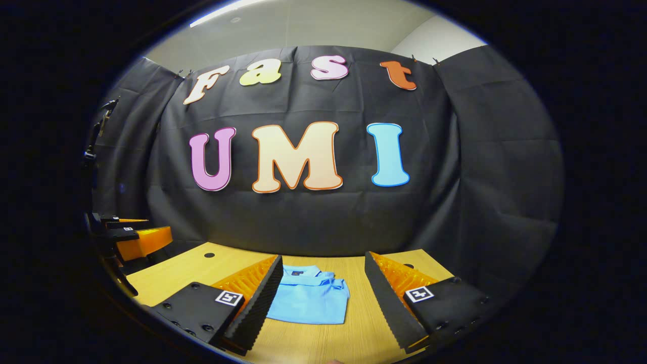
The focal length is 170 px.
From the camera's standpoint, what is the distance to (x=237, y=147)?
57.5 centimetres

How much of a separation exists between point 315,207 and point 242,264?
1.325 feet

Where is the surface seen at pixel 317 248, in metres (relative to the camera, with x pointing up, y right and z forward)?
(-0.297, -0.028, 0.631)

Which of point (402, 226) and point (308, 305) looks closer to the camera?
point (308, 305)

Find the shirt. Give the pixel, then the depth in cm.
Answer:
(308, 301), 33.6 cm

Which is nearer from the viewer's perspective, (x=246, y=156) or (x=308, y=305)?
(x=308, y=305)

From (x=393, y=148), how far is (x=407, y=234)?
0.434m

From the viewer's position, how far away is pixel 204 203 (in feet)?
1.842

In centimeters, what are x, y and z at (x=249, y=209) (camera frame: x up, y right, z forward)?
(-10.6, -30.1, 60.3)

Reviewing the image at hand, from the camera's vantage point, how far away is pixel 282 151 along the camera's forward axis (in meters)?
0.596

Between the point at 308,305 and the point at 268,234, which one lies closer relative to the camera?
the point at 308,305

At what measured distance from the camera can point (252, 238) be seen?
626 mm

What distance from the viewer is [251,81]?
0.585 meters

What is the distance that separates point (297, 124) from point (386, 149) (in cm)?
38.7

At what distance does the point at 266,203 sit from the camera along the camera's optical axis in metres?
0.604

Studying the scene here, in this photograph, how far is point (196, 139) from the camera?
52.3cm

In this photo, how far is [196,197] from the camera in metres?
0.549

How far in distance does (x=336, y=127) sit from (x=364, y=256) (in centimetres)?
62.4
